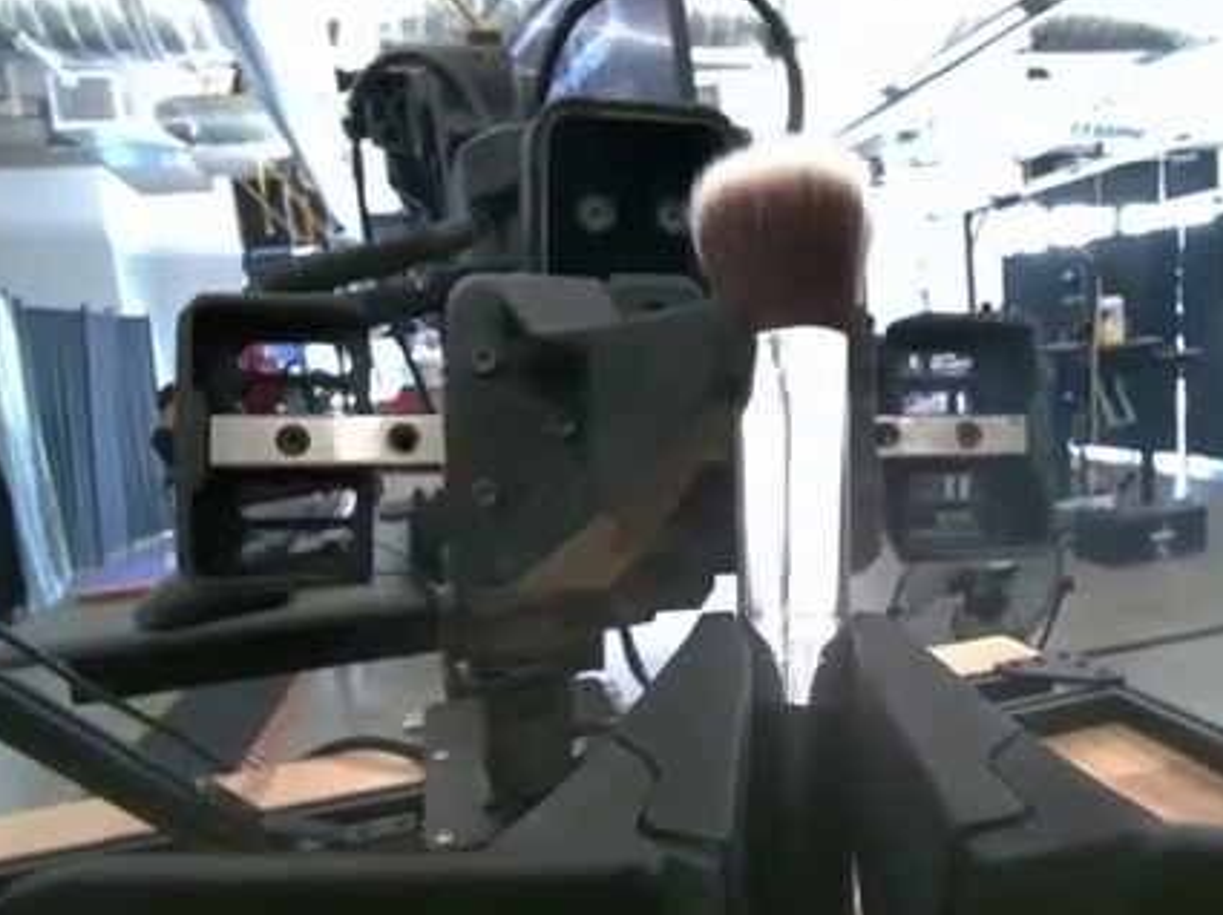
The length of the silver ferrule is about 4 centimetres.
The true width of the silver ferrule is 1 centimetre.
